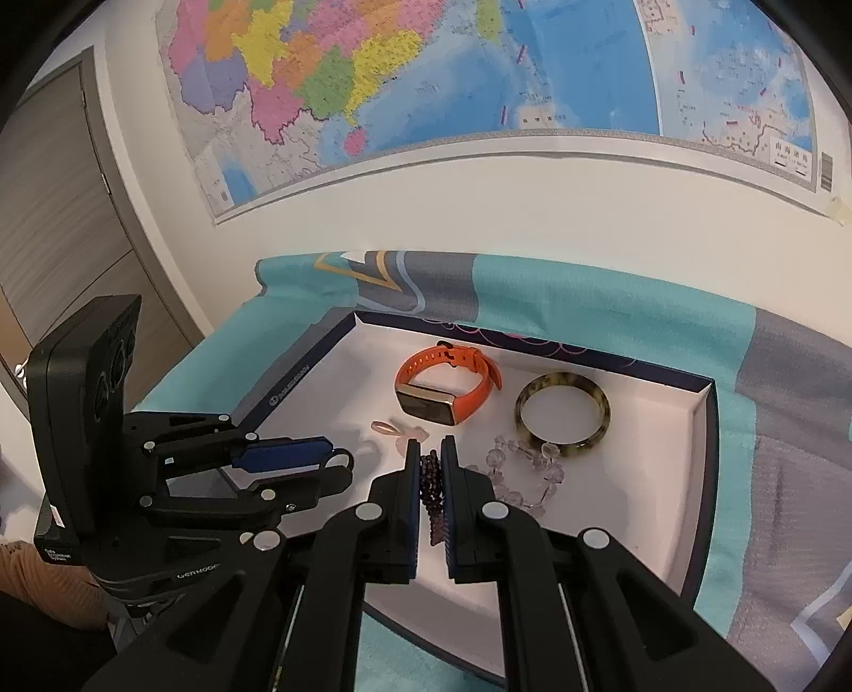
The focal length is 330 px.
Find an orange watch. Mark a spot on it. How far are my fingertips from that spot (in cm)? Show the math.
Where the fingertips would meet: pixel (430, 457), depth ≈ 12.9 cm
Orange watch: pixel (421, 402), depth ≈ 20.6 cm
Forward = object depth - fingertip depth = 20.6 - 12.9 = 7.7 cm
Right of the fingertips ≈ -0.5 cm
Down from the fingertips ≈ -1.5 cm
Total distance = √(forward² + right² + down²) = √(7.7² + (-0.5)² + (-1.5)²) = 7.9 cm
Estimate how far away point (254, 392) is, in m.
0.30
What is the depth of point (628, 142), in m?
0.15
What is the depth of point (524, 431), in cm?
18.3
